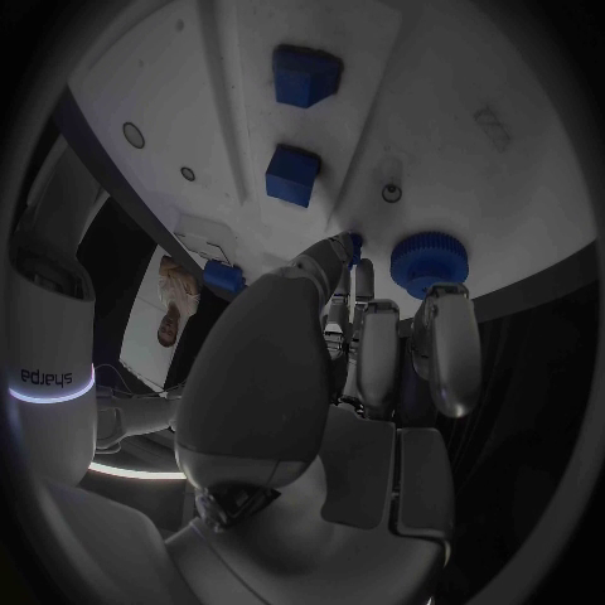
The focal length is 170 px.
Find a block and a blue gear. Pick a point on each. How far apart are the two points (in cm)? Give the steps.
Block: at (290, 175), depth ≈ 6.8 cm
Blue gear: at (421, 261), depth ≈ 9.6 cm
Gap in the image plane ≈ 8.7 cm
Depth gap = 9.6 - 6.8 = 2.8 cm
Total distance = √(gap in the image plane² + depth gap²) = √(8.7² + 2.8²) = 9.1 cm
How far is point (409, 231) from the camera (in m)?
0.096
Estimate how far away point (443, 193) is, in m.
0.065
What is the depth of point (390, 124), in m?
0.051
